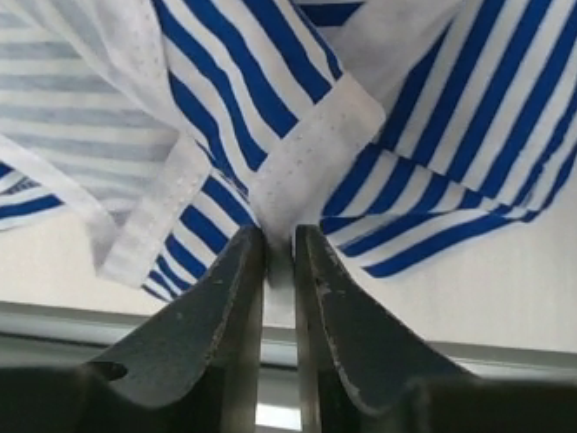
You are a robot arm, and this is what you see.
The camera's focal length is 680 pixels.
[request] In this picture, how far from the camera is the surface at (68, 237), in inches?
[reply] 10.2 in
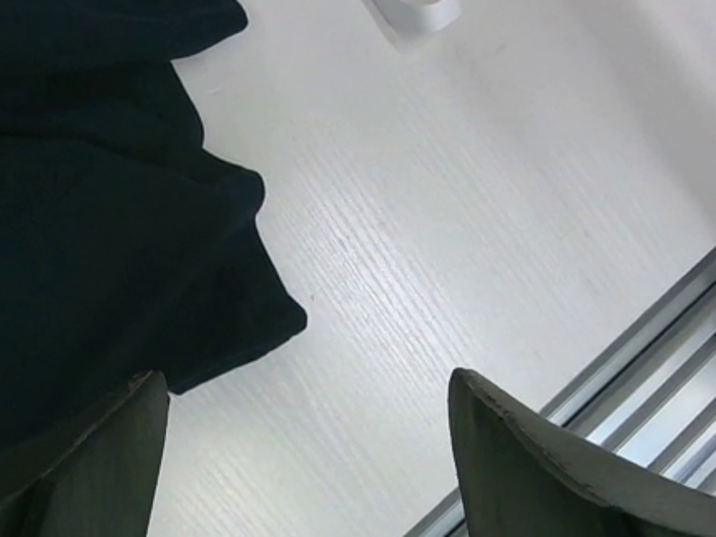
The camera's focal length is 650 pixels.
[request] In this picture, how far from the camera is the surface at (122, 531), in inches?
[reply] 4.3 in
